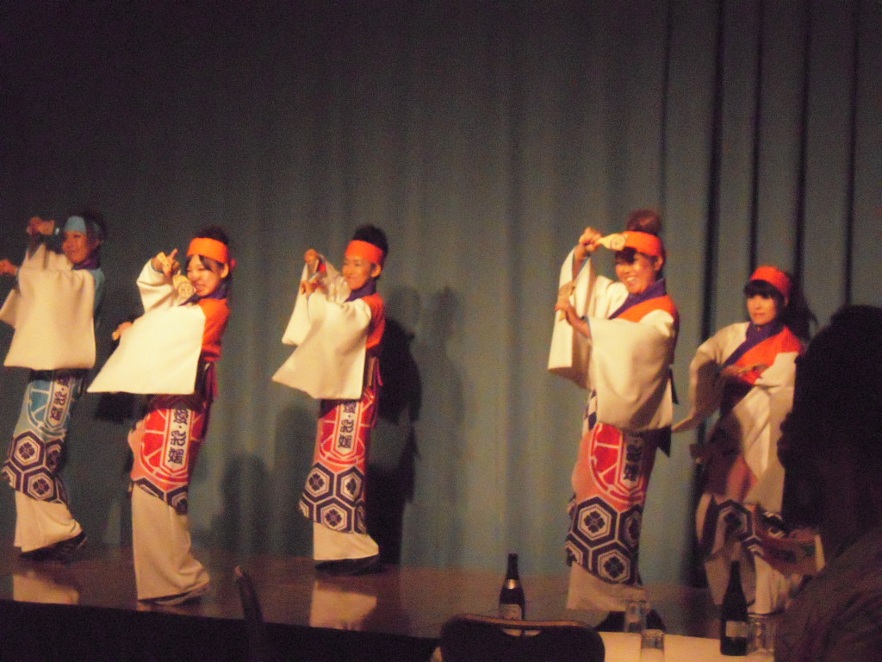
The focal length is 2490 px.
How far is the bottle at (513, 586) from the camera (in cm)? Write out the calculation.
Edge pixels: (512, 552), (512, 619)
True size ~ 20.0 cm
Size in the image = 619 - 552 = 67 px
Distance = focal length * true size / size in the image = 2490 * 20.0 / 67 = 743.3 cm
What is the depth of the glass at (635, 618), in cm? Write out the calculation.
Edge pixels: (636, 600), (636, 633)
True size ~ 10.0 cm
Size in the image = 633 - 600 = 33 px
Distance = focal length * true size / size in the image = 2490 * 10.0 / 33 = 754.5 cm
